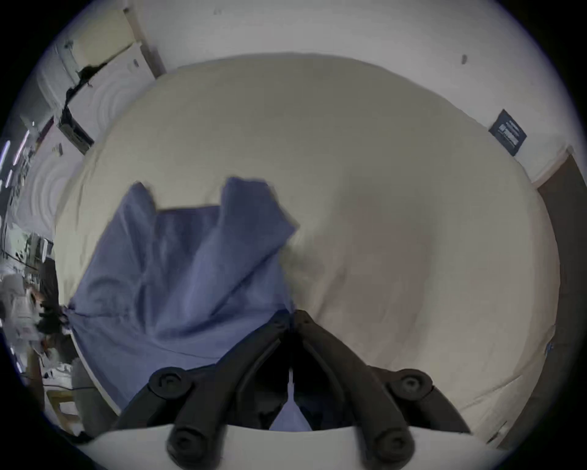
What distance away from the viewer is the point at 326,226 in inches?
6.52

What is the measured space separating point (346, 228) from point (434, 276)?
110 mm

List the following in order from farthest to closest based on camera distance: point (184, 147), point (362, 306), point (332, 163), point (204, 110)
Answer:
point (204, 110) > point (184, 147) > point (332, 163) > point (362, 306)

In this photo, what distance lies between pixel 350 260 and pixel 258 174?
13.7 cm

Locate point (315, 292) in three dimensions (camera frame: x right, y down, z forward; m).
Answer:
(0.019, 0.051, 0.148)

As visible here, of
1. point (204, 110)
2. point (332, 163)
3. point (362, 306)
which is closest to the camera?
point (362, 306)

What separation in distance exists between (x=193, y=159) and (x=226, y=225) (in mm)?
141

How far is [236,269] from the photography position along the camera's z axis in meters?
0.155

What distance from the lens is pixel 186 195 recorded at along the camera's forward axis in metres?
0.191

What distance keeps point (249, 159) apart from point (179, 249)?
0.452 feet

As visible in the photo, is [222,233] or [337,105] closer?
[222,233]

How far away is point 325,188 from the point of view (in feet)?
0.587

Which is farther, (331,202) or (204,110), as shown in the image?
(204,110)

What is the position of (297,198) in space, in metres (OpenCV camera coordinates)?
(0.004, -0.038, 0.177)

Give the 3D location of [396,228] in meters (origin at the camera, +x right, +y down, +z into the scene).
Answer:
(0.106, -0.007, 0.159)

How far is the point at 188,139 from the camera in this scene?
23.3 cm

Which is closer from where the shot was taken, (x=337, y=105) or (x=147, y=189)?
(x=147, y=189)

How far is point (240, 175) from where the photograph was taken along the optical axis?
193 millimetres

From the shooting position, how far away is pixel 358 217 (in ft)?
0.545

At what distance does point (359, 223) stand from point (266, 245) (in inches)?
3.66

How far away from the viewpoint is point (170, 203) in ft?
0.615

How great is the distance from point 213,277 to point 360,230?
0.494ft

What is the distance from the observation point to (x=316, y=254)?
0.158 meters
